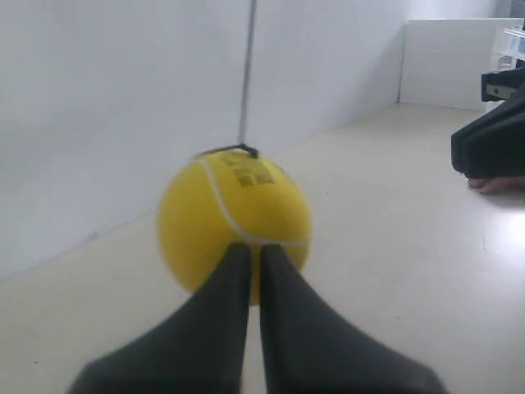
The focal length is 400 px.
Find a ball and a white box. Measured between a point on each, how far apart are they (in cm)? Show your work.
Ball: pixel (235, 214), depth ≈ 13.1 cm
White box: pixel (455, 61), depth ≈ 108.4 cm
Offset in the image plane ≈ 61.8 cm
Depth offset = 108.4 − 13.1 = 95.3 cm
Straight-line distance = √(offset in the image plane² + depth offset²) = √(61.8² + 95.3²) = 113.6 cm
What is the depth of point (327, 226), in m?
0.516
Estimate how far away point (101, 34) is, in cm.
45.0
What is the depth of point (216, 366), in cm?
5.6
